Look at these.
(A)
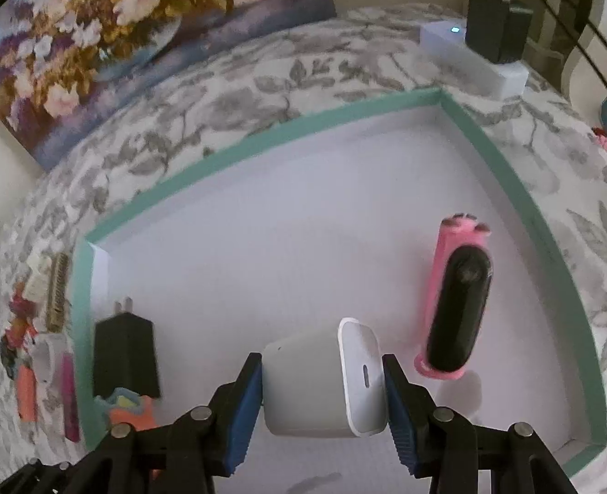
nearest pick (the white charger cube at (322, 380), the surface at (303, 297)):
white charger cube at (322, 380)
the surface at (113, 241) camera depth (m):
0.196
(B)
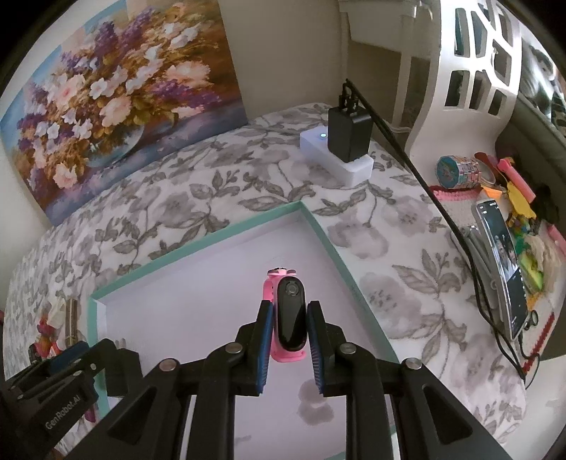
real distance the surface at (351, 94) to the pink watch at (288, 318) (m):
0.224
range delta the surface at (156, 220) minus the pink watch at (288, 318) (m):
0.160
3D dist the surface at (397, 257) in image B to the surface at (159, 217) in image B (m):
0.315
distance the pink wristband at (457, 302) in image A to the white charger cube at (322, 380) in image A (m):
0.052
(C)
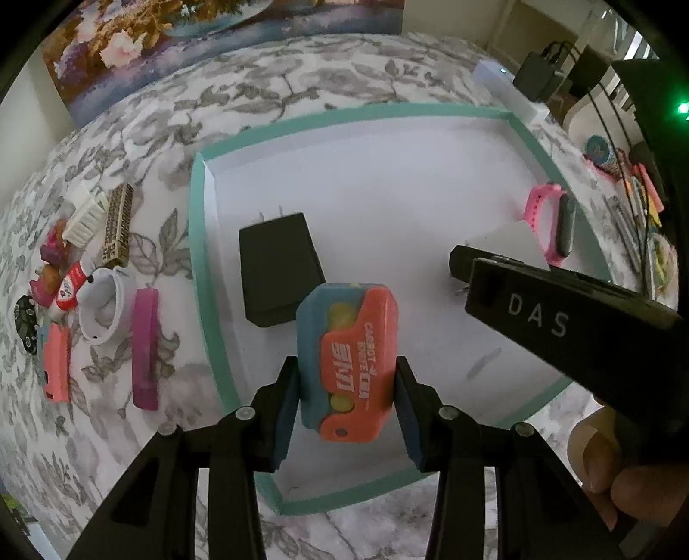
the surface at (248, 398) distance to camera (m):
0.135
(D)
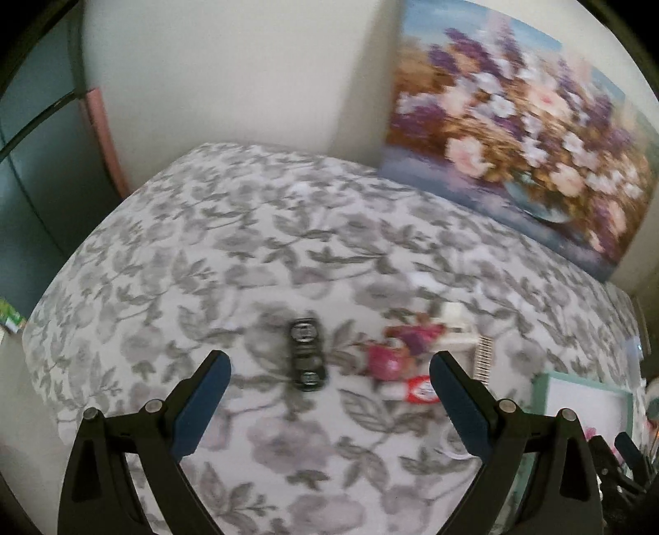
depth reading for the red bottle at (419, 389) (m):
0.208
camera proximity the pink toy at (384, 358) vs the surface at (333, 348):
pink toy at (384, 358)
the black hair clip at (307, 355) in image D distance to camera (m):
0.222
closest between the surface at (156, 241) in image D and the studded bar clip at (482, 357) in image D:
studded bar clip at (482, 357) in image D
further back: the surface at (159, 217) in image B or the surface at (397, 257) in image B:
surface at (159, 217) in image B
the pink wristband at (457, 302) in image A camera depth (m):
0.080
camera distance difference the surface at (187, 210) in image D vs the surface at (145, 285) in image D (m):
0.095
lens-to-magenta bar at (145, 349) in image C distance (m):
0.133
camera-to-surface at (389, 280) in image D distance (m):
0.295
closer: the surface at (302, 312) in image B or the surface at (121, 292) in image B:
surface at (302, 312) in image B
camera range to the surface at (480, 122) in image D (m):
0.298
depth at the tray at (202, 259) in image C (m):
0.133
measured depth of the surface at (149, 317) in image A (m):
0.165
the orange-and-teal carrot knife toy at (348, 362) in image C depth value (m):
0.109
